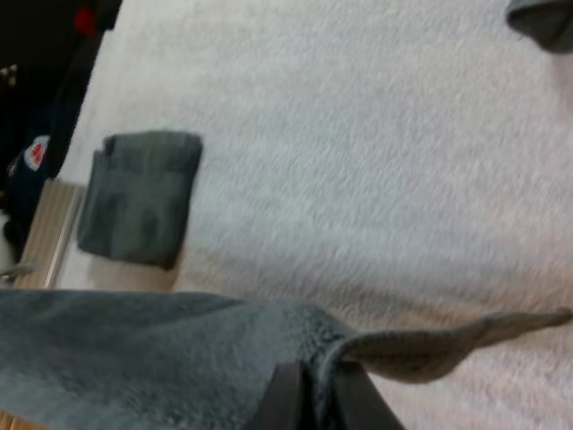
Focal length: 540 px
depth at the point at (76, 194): 29 inches.
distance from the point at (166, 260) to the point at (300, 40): 11 inches.
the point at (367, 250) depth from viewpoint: 19 inches.
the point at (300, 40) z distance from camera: 22 inches.
